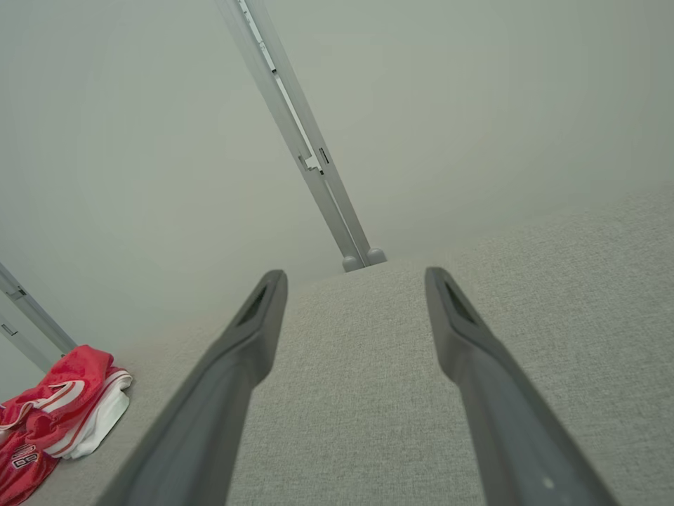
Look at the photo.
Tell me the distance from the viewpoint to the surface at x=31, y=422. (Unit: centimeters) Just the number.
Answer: 37.4
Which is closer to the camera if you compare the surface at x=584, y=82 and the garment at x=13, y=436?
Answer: garment at x=13, y=436
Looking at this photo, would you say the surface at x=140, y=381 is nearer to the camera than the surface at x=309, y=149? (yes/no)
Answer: Yes.
